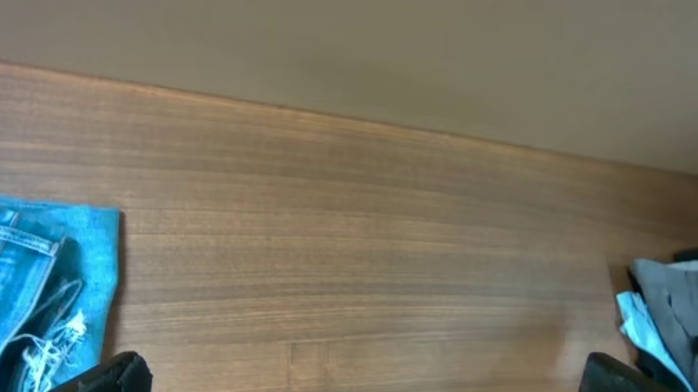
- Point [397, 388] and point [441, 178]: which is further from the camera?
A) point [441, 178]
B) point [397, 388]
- A)
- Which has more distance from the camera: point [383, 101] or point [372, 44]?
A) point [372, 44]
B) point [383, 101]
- B)
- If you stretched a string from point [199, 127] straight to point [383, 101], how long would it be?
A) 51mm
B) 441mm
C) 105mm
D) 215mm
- D)
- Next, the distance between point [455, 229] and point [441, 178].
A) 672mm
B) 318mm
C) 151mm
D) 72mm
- D)
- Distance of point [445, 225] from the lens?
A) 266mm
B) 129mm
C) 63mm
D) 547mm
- D)
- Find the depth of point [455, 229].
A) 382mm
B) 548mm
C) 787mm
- B)
